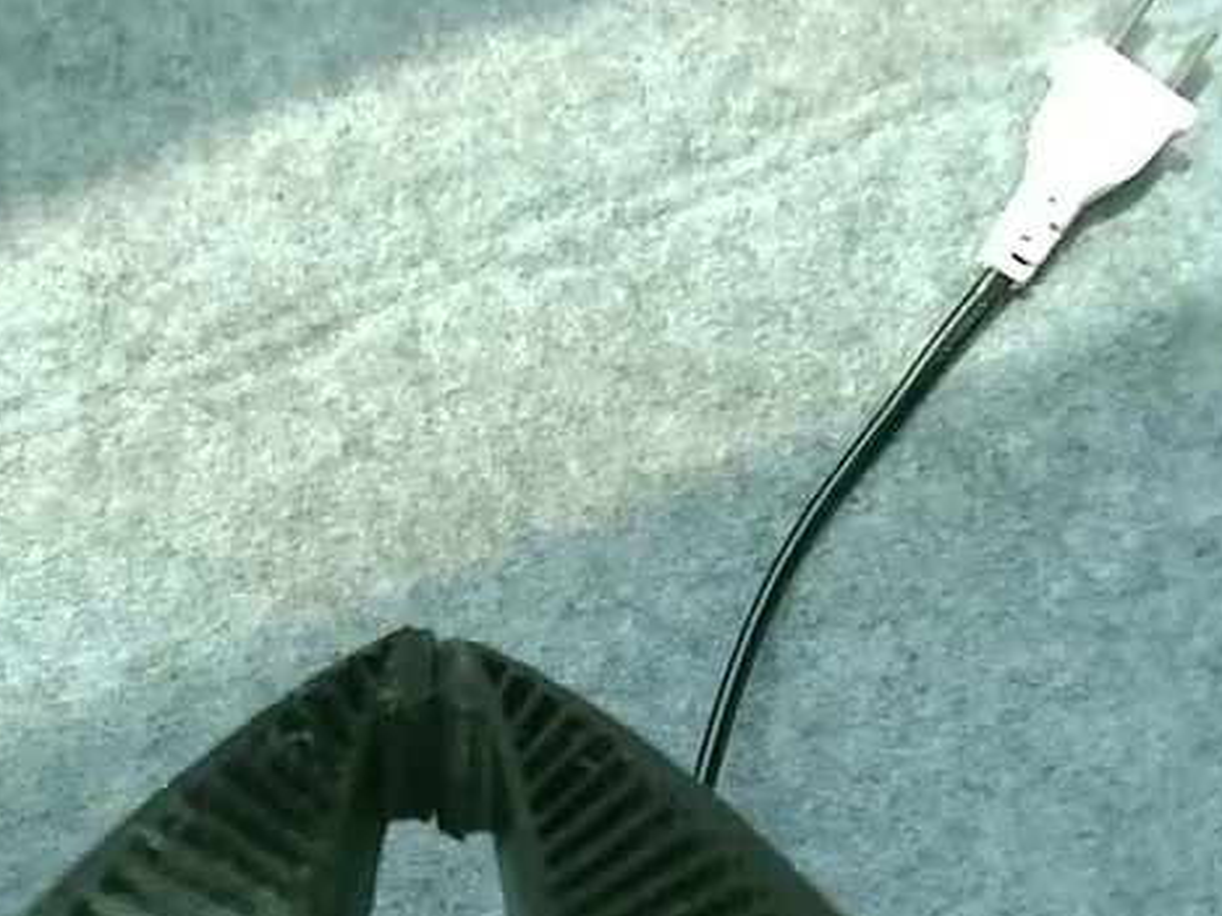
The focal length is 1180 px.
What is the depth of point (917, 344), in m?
0.21
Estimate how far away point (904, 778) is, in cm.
20.7
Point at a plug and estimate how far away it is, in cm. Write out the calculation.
Location: (1110, 116)
Edge pixels: (1050, 95), (1128, 179)
Apparent size = √((1128 - 1050)² + (179 - 95)²) = 115 px
Real size ≈ 2.0 cm
Distance from the camera = focal length · real size / apparent size = 1180 · 2.0 / 115 = 20.5 cm
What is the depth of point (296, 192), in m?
0.20
